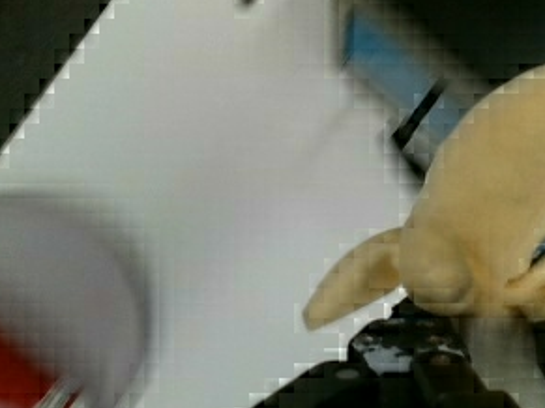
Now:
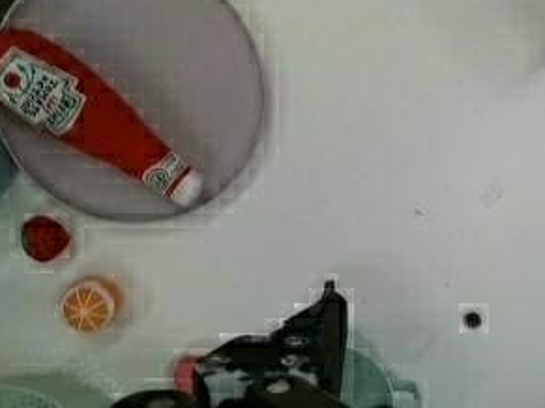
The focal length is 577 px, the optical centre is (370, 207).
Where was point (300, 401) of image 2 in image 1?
on the gripper
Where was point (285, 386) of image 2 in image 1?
on the gripper
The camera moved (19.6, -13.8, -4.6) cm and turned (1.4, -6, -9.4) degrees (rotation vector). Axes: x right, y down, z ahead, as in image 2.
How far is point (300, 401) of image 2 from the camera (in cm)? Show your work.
Same point in image 1: it moves with the camera, so can't triangulate
Depth by eye ≈ 9.8 cm
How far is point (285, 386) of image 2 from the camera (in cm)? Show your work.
Same point in image 1: it moves with the camera, so can't triangulate
Depth by eye ≈ 10.2 cm
